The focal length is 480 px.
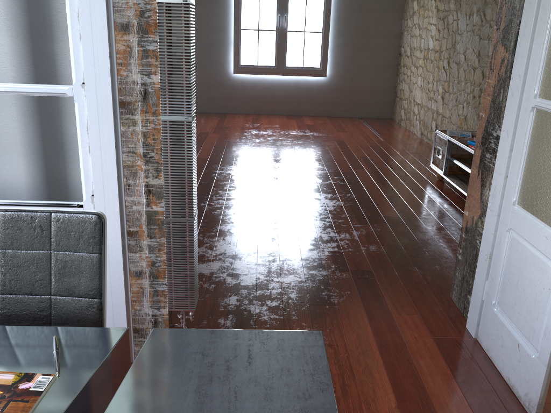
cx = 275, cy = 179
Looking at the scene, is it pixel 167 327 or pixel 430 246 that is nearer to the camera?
pixel 167 327

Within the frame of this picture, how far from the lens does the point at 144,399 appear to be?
99 cm

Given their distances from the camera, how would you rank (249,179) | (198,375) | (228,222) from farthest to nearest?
(249,179), (228,222), (198,375)

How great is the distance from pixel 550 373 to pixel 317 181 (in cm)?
306

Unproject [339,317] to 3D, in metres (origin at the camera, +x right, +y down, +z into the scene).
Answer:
(0.33, 0.71, 2.46)

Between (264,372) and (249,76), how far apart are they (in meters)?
7.42

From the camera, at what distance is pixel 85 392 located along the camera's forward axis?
40.5 inches

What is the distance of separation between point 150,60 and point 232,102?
21.8 ft

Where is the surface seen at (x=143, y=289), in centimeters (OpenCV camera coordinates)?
(-54, 45, 196)

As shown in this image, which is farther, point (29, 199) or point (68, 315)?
point (29, 199)

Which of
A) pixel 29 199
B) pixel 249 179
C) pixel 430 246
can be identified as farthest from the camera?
pixel 249 179

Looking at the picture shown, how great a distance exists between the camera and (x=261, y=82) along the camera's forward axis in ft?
26.9

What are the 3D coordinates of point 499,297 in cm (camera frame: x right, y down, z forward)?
(101, 53, 215)

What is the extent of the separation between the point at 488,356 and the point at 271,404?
1.60 meters

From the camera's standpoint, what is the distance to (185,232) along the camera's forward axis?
185 centimetres

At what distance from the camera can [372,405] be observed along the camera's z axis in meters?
1.88

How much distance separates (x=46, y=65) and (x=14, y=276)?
109 centimetres

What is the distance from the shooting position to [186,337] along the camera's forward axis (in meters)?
1.19

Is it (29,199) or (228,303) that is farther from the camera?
(228,303)

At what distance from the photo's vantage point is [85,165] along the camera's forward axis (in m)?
1.80

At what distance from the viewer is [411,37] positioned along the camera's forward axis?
24.4 ft

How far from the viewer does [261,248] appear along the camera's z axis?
3210 mm

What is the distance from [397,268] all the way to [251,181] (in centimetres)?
197
